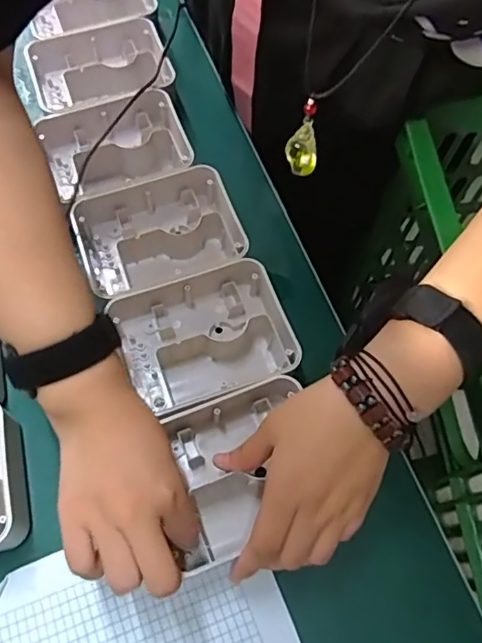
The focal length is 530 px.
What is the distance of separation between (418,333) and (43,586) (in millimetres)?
290

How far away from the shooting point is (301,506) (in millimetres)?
309

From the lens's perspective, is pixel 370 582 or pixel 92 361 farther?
pixel 370 582

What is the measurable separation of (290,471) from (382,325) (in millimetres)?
105

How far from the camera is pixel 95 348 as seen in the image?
1.017 feet

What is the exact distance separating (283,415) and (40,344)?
0.483ft

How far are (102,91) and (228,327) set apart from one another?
0.877 ft

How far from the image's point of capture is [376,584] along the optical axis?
0.373m

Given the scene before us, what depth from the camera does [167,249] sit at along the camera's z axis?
1.498 ft

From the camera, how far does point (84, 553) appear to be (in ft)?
0.941

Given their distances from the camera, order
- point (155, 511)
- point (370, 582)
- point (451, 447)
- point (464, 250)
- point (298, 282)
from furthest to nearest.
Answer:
point (298, 282) > point (451, 447) > point (370, 582) > point (464, 250) > point (155, 511)

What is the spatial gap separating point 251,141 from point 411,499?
348mm

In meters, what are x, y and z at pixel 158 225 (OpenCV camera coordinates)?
(-0.076, -0.086, 0.480)

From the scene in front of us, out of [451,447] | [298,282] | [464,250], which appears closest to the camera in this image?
[464,250]

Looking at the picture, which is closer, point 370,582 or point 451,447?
point 370,582

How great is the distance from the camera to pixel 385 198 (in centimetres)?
52.1

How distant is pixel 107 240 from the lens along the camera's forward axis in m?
0.455

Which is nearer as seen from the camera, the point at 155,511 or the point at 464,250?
the point at 155,511

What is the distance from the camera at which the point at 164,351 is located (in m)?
0.386

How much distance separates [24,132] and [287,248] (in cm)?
26.5

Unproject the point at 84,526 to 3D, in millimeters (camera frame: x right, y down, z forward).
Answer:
(-89, 115, 290)

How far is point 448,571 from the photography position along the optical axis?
38.1 cm

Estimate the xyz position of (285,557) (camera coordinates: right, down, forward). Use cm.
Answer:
(2.6, 14.2, 32.1)
